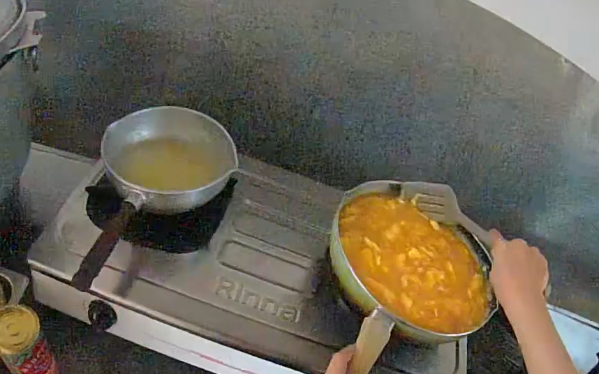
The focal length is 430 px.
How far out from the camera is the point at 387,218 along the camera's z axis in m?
0.682

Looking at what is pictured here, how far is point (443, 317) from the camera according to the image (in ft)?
1.834

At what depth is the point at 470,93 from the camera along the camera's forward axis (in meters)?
0.800

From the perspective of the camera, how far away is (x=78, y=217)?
23.91 inches

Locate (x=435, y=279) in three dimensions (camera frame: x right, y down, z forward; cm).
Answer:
(20.6, 13.2, 61.1)

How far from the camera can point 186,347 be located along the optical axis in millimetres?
552

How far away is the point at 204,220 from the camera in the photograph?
64.2 cm

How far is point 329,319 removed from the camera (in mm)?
608

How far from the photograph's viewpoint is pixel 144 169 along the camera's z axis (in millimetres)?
657

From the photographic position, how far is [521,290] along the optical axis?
464mm
